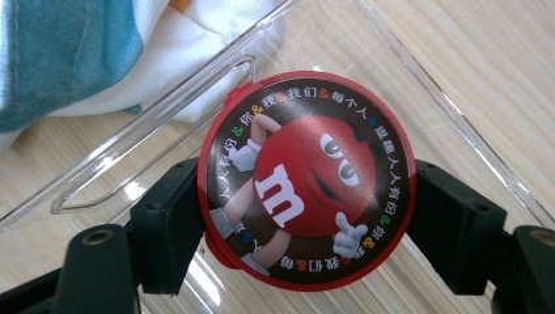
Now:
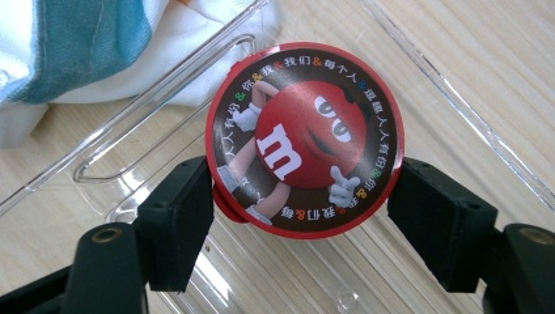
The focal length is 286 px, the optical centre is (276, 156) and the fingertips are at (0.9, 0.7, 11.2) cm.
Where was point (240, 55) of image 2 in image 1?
[240, 74]
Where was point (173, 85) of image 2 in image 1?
[171, 107]
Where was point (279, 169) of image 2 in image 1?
[279, 215]
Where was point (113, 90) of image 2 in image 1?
[102, 103]
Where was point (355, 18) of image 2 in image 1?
[361, 32]
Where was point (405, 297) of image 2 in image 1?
out of view
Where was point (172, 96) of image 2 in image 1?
[170, 117]
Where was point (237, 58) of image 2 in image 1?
[238, 77]
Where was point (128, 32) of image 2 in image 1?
[118, 44]
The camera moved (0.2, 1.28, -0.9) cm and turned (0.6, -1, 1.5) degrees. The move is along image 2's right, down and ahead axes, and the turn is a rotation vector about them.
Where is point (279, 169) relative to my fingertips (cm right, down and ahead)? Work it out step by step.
In image 1: (279, 215)
Lens distortion: small
With the camera's turn undone = (279, 215) rotated by (-0.6, 1, -1.5) degrees = (286, 218)
Parallax in y = 218 − 169 = 49 px
Pixels from centre = 218 − 156 = 62 px
Depth = (focal length × move down − pixels from centre × move ahead) ÷ parallax = (286 × 1.28 − 62 × (-0.9)) ÷ 49 = (366.08 − (-55.8)) ÷ 49 = 421.88 ÷ 49 = 8.6 cm
Right of the camera = (x − centre x) × depth ÷ focal length = (279 − 276) × 8.6 ÷ 286 = 0.1 cm
Down from the camera = (y − centre y) × depth ÷ focal length = (169 − 156) × 8.6 ÷ 286 = 0.4 cm
From the fingertips = (right, down, depth) − fingertips = (0.1, 0.4, 8.6) − (0.9, 0.7, 11.2) = (-0.8, -0.3, -2.6) cm
Between the fingers? maybe
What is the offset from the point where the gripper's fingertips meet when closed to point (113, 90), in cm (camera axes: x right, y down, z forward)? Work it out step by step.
In image 1: (102, 103)
Lens distortion: small
With the camera's turn undone = (102, 103) rotated by (-0.6, 1, -1.5) degrees = (108, 111)
Parallax in y = 111 − 90 = 21 px
Pixels from centre = 111 − 156 = -45 px
Depth = (focal length × move down − pixels from centre × move ahead) ÷ parallax = (286 × 1.28 − (-45) × (-0.9)) ÷ 21 = (366.08 − 40.5) ÷ 21 = 325.58 ÷ 21 = 15.5 cm
Right of the camera ≈ -9.0 cm
Down from the camera ≈ -3.6 cm
From the fingertips = (right, down, depth) − fingertips = (-9.0, -3.6, 15.5) − (0.9, 0.7, 11.2) = (-9.9, -4.3, 4.3) cm
Between the fingers? no
